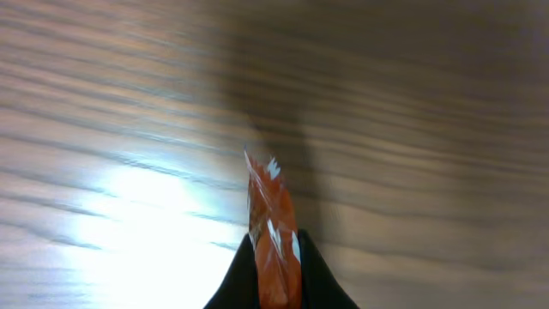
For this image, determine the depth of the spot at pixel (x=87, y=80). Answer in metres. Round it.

0.12

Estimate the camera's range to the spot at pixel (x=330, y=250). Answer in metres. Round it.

0.16

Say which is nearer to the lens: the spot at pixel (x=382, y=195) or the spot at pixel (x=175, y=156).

spot at pixel (x=175, y=156)

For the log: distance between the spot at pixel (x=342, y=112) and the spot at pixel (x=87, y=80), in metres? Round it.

0.12

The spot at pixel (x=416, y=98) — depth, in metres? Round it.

0.15

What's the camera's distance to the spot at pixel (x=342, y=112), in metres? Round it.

0.14

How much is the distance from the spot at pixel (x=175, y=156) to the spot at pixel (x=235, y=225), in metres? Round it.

0.05

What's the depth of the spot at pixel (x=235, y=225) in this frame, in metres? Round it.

0.15

